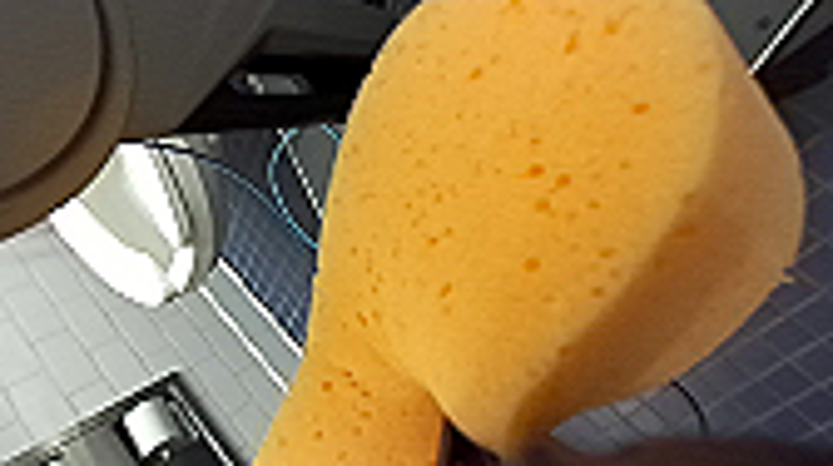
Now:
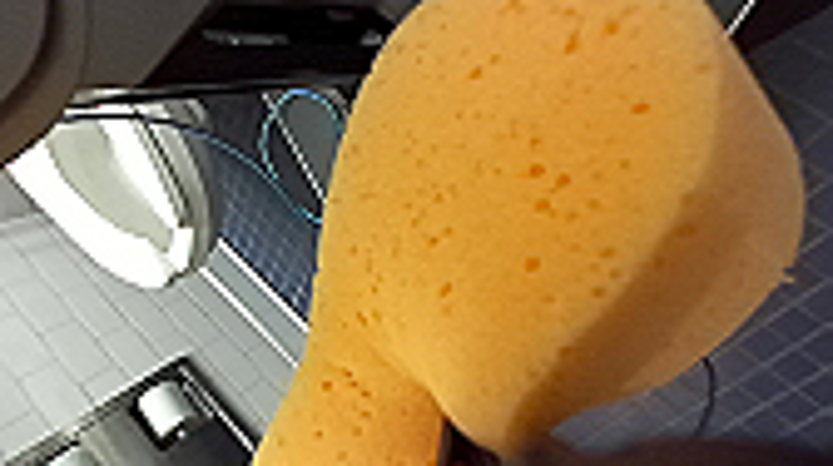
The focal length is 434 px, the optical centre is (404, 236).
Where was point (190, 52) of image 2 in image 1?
[216, 98]
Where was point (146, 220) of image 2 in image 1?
[150, 237]
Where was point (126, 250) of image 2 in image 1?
[127, 264]
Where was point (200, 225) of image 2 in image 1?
[203, 245]
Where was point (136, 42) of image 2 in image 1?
[170, 92]
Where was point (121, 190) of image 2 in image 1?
[128, 206]
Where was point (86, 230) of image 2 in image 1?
[90, 242]
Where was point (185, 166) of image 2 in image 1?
[194, 187]
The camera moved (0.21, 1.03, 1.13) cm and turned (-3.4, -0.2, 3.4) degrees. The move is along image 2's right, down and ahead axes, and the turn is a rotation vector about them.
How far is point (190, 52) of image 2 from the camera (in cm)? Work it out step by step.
Match in image 1: (216, 98)
Lens distortion: small
Corrected for the turn = (216, 98) rotated by (3.4, 0.2, -3.4) degrees = (205, 81)
Shift in y = 81 − 52 = 29 px
Pixels from centre = 81 − 236 = -155 px
Depth = (focal length × move down − pixels from centre × move ahead) / shift = (434 × 1.03 − (-155) × 1.13) / 29 = (447.02 − (-175.15)) / 29 = 622.17 / 29 = 21.5 cm
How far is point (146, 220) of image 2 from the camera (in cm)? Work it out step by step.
Match in image 1: (150, 237)
Lens distortion: small
Corrected for the turn = (150, 237) rotated by (3.4, 0.2, -3.4) degrees = (152, 226)
Shift in x = 152 − 146 = 6 px, too small to triangulate
Depth ≈ 79.1 cm
